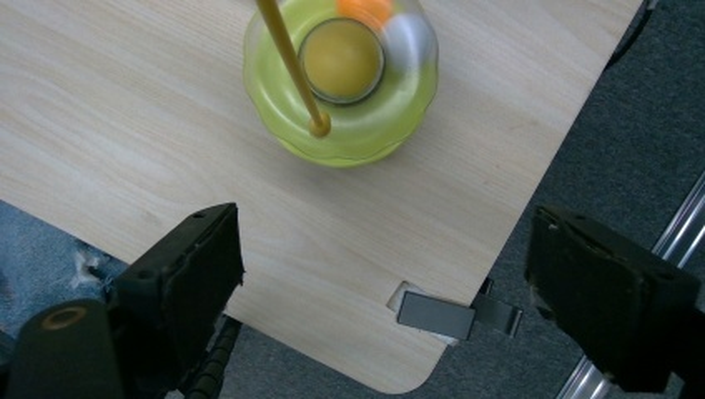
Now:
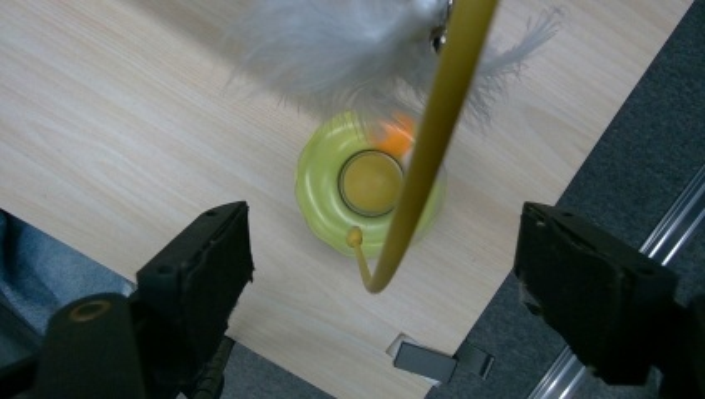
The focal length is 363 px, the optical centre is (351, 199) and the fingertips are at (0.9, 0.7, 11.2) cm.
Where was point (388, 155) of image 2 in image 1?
[359, 23]
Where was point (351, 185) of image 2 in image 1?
[313, 60]
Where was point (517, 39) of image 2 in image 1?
out of view
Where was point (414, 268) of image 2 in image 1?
[413, 197]
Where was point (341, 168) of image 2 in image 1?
[299, 50]
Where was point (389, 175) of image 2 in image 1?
[363, 47]
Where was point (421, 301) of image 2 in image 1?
[425, 239]
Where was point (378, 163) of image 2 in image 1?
[346, 31]
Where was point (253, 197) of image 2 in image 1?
[211, 122]
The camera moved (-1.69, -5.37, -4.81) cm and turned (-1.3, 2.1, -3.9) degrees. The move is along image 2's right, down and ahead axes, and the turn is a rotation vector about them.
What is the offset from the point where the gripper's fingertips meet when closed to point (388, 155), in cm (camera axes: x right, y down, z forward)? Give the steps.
In image 1: (359, 23)
Lens distortion: small
Corrected for the turn = (359, 23) rotated by (1.3, -2.1, 3.9) degrees = (358, 13)
Parallax in y = 13 - 155 = -142 px
Pixels from centre = 13 - 199 = -186 px
Depth = (focal length * move down - pixels from centre * move ahead) / parallax = (363 * (-5.37) - (-186) * (-4.81)) / (-142) = (-1949.31 - 894.66) / (-142) = -2843.97 / (-142) = 20.0 cm
Right of the camera = (x - centre x) * depth / focal length = (388 - 351) * 20.0 / 363 = 2.0 cm
Down from the camera = (y - centre y) * depth / focal length = (155 - 199) * 20.0 / 363 = -2.4 cm
Offset = (right, down, depth) - fingertips = (2.0, -2.4, 20.0) - (0.9, 0.7, 11.2) = (1.1, -3.1, 8.8) cm
Would the fingertips close on that exact spot? no
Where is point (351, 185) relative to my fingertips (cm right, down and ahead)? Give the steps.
In image 1: (313, 60)
Lens distortion: small
Corrected for the turn = (313, 60) rotated by (1.3, -2.1, 3.9) degrees = (309, 47)
Parallax in y = 47 - 185 = -138 px
Pixels from centre = 47 - 199 = -152 px
Depth = (focal length * move down - pixels from centre * move ahead) / parallax = (363 * (-5.37) - (-152) * (-4.81)) / (-138) = (-1949.31 - 731.12) / (-138) = -2680.43 / (-138) = 19.4 cm
Right of the camera = (x - centre x) * depth / focal length = (351 - 351) * 19.4 / 363 = 0.0 cm
Down from the camera = (y - centre y) * depth / focal length = (185 - 199) * 19.4 / 363 = -0.7 cm
Offset = (right, down, depth) - fingertips = (0.0, -0.7, 19.4) - (0.9, 0.7, 11.2) = (-0.9, -1.4, 8.2) cm
Would the fingertips close on that exact spot? no
